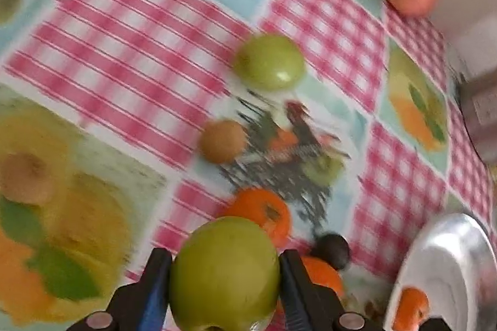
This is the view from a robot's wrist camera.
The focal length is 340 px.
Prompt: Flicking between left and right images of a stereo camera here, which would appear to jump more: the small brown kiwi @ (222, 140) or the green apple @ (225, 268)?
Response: the green apple

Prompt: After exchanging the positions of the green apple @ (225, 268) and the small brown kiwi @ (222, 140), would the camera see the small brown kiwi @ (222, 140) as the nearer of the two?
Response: yes

